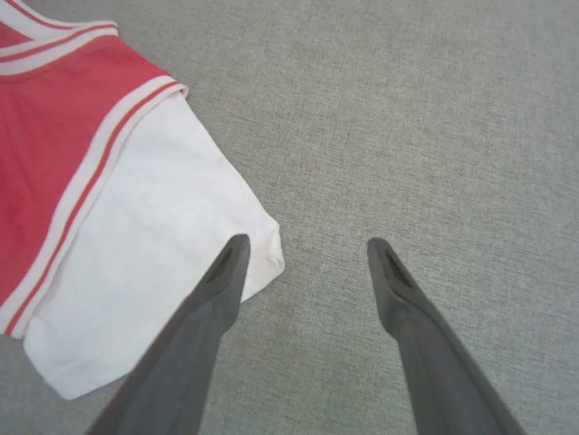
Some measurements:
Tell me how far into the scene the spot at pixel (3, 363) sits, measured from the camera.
I'd say 14.6 cm.
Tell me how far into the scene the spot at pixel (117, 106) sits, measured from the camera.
I'd say 17.7 cm.
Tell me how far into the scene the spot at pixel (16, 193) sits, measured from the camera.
I'd say 16.5 cm.
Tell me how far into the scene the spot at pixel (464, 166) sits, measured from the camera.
I'd say 17.3 cm.
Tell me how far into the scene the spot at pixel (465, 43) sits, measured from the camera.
I'd say 20.6 cm.
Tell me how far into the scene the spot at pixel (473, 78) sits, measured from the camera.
I'd say 19.5 cm.
